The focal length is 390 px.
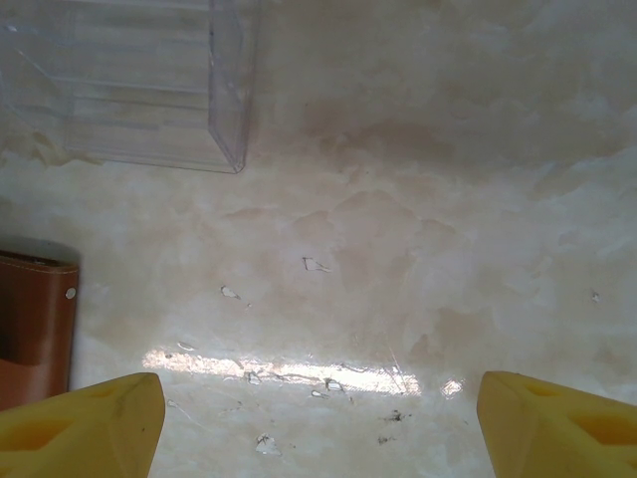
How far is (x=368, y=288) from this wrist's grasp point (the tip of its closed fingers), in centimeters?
13.0

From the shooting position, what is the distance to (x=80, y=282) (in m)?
0.237

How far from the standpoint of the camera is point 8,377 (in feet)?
0.745

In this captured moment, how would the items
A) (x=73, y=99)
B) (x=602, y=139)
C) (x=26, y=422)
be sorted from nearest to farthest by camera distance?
1. (x=26, y=422)
2. (x=602, y=139)
3. (x=73, y=99)

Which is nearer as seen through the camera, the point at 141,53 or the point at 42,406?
the point at 42,406

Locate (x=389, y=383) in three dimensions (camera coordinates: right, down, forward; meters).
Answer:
(0.041, 0.081, 0.225)

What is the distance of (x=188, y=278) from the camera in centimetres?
22.9

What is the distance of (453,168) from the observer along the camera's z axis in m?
0.208

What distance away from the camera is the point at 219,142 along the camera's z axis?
0.218 meters

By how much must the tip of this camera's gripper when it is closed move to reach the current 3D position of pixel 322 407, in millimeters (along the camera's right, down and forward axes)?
(2, 62, 137)

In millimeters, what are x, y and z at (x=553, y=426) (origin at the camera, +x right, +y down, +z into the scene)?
(40, 31, 65)

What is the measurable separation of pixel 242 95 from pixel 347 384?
174mm

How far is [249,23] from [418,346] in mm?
200

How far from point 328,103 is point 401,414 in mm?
180

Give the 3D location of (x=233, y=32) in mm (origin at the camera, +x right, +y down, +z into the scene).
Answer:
(-46, -114, 210)

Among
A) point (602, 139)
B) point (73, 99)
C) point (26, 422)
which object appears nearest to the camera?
point (26, 422)

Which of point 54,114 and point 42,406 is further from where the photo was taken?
point 54,114

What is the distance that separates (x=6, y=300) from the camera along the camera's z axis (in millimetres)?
218

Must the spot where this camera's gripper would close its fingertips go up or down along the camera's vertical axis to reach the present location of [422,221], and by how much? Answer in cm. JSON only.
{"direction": "up", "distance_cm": 4.7}

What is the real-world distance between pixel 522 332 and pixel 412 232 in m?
0.082

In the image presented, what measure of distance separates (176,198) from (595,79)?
23.1cm

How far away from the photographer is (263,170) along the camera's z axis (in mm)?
218

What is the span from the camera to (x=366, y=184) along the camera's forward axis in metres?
0.213

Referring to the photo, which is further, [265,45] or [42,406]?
[265,45]

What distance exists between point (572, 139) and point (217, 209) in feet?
0.633

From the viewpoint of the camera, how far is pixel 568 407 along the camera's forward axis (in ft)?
0.233

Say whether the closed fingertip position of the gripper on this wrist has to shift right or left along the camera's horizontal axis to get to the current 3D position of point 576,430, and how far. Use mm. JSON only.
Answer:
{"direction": "right", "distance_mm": 42}
